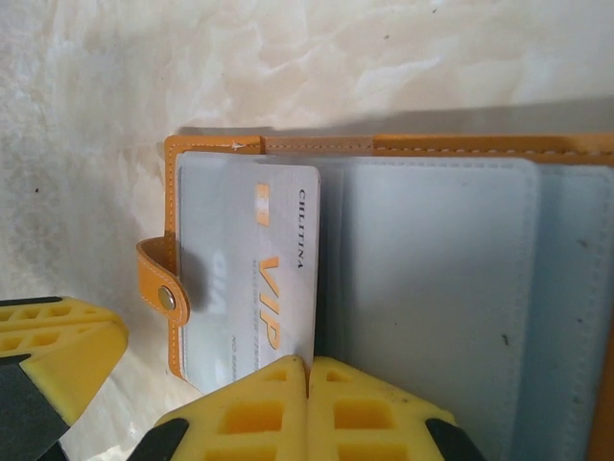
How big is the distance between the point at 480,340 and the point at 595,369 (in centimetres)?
1.7

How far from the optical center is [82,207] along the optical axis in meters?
0.244

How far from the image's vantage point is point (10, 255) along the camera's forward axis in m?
0.423

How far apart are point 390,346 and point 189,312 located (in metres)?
0.081

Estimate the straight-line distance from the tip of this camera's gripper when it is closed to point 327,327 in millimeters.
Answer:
13

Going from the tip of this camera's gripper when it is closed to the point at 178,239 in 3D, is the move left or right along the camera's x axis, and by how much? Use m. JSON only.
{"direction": "left", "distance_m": 0.050}

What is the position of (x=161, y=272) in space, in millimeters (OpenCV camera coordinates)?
(-53, 14, 138)

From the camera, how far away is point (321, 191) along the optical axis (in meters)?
0.092

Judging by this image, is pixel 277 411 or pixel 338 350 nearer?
pixel 277 411

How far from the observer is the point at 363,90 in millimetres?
95

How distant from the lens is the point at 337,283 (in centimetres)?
9.2

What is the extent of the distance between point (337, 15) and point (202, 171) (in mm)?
65

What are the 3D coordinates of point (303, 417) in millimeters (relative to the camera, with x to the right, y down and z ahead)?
(-1, 31, 64)

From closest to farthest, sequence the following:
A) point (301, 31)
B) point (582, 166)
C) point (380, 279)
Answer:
point (582, 166) < point (380, 279) < point (301, 31)

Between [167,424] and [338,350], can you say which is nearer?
[167,424]

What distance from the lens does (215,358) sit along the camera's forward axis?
13.6 cm

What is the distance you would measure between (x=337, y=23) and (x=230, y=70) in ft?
0.152

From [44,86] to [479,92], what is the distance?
31.3 centimetres

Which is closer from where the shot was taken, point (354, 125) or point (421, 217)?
point (421, 217)

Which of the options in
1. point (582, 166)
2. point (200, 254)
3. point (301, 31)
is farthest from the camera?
point (200, 254)

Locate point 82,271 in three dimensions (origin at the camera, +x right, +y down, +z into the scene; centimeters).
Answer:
(-15.3, 2.5, 25.5)

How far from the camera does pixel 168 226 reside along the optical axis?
0.153 meters

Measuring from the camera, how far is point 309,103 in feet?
0.350

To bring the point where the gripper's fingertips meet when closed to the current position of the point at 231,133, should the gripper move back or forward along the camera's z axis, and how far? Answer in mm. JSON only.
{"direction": "forward", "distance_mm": 39}

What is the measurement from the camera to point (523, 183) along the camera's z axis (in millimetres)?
62

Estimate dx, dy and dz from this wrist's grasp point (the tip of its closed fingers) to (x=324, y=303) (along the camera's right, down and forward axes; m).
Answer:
(0.004, -0.018, 0.003)

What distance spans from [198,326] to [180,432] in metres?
0.085
